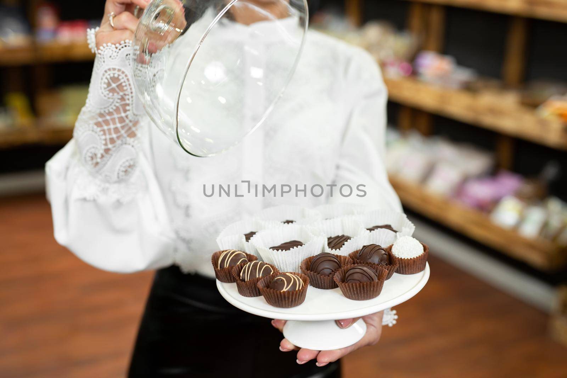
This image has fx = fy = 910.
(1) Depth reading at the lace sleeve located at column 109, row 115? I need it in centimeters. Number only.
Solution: 100.7
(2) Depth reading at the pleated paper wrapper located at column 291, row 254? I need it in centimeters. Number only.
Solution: 93.7
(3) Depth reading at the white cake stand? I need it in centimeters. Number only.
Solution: 87.3
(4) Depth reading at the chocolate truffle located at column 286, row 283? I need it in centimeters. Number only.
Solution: 87.9
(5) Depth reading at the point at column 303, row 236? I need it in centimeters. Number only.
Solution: 96.5
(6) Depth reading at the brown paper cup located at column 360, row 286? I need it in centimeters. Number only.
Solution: 87.5
